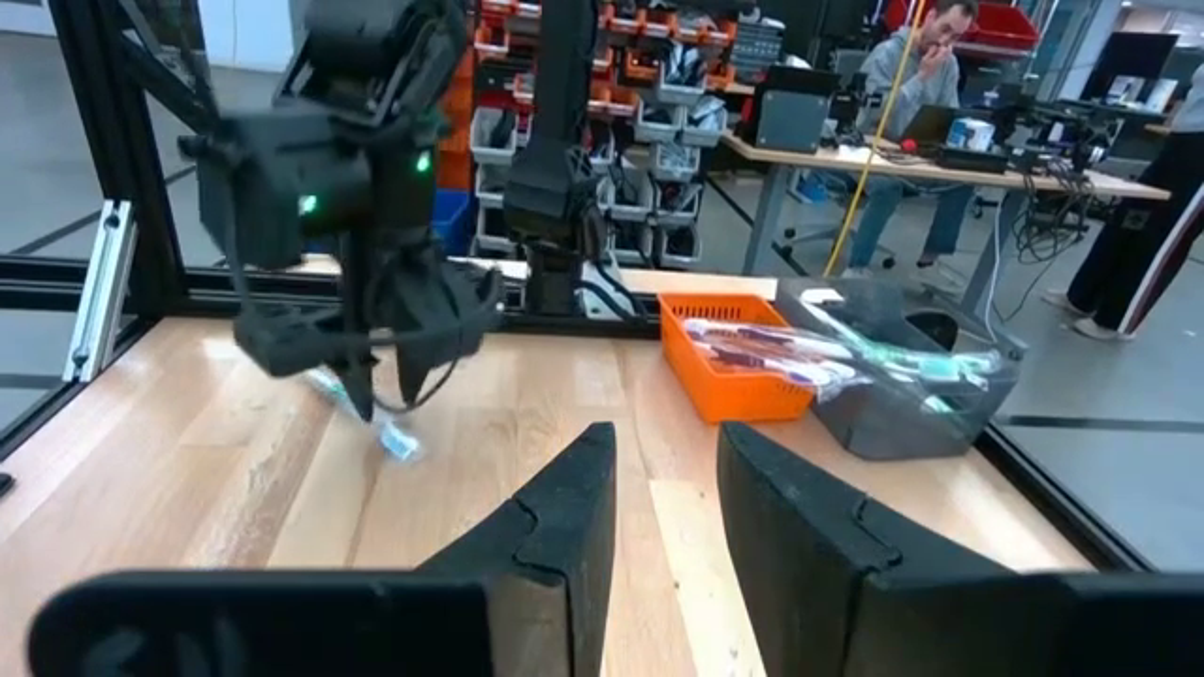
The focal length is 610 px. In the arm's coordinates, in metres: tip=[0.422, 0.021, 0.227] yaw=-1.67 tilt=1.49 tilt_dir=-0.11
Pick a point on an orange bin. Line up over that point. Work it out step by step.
Orange bin: pixel (738, 395)
Where the gripper would land: below the picture
Error right in the picture ≈ 0.114 m
Error up in the picture ≈ 0.336 m
Picture right, in the arm's axes = (cos(yaw), sin(yaw)) = (cos(-1.67), sin(-1.67)) = (-0.099, -0.995)
Picture up, in the arm's axes = (-sin(yaw), cos(yaw)) = (0.995, -0.099)
Move = error right × picture right + error up × picture up = 0.114 × (-0.099, -0.995) + 0.336 × (0.995, -0.099) = (0.323, -0.147) m
Target = tip + move = (0.422, 0.021) + (0.323, -0.147) = (0.745, -0.126) m
Length of the move = √(0.323² + (-0.147)²) = 0.355 m
Already lined up (within 0.02 m)? 0.355 ≥ 0.02, so no
